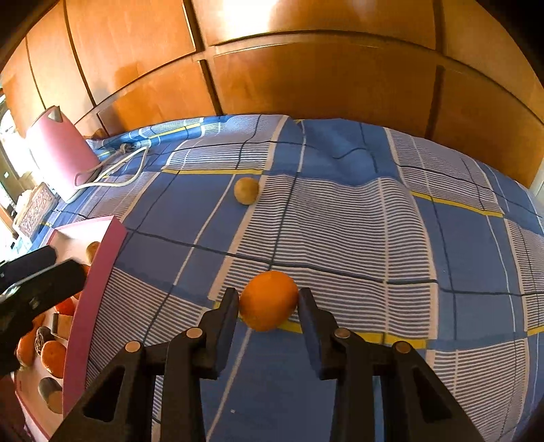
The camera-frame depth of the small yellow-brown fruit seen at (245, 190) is 202 millimetres.
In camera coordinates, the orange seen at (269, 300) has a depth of 114 millimetres.
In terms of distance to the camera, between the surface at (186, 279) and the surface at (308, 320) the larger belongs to the surface at (186, 279).
